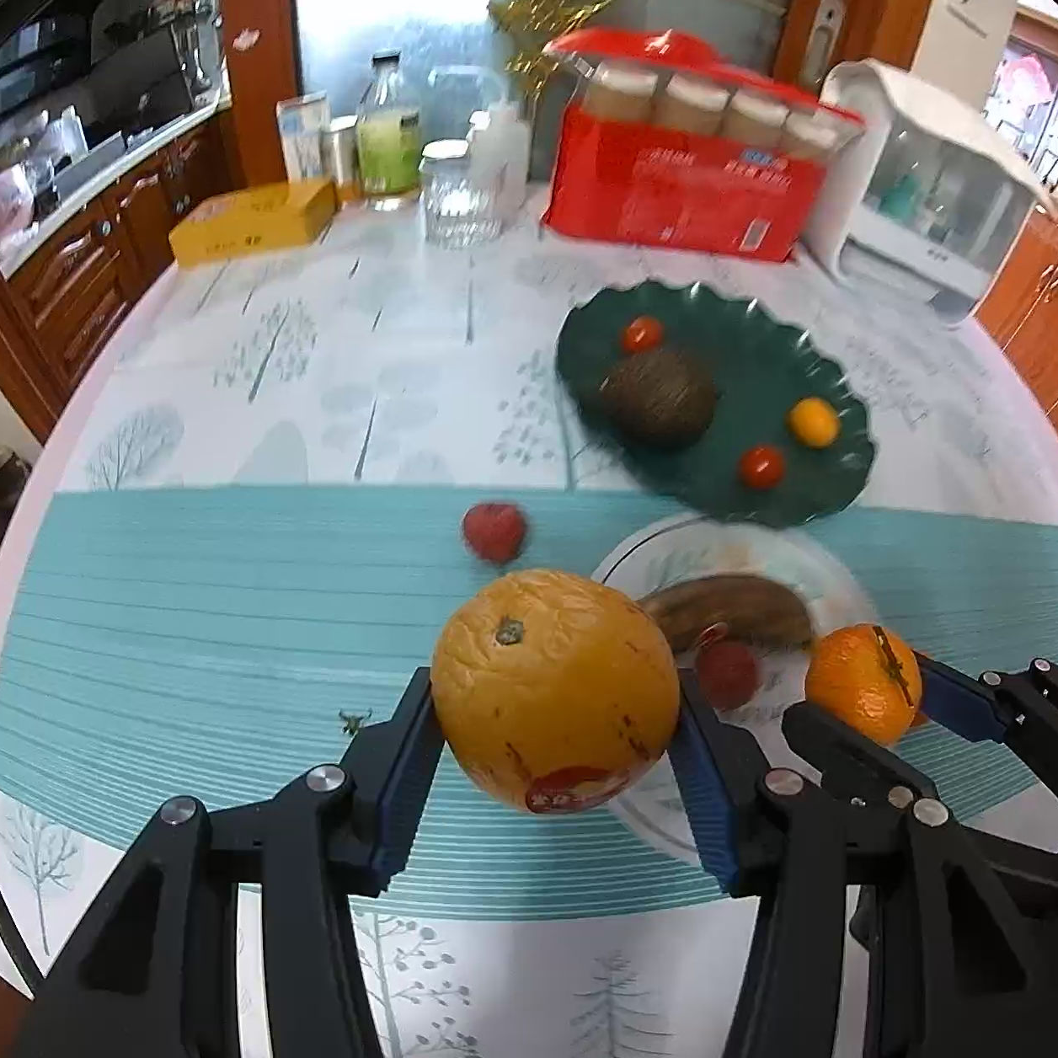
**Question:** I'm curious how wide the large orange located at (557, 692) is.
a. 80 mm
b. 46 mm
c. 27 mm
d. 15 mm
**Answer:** b.

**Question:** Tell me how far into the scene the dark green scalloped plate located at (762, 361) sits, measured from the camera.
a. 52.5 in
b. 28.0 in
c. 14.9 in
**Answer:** c.

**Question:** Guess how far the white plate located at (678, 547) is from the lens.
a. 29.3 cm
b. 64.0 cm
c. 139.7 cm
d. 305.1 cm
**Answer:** a.

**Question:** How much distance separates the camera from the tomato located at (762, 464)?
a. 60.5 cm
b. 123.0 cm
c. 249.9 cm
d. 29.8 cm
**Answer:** d.

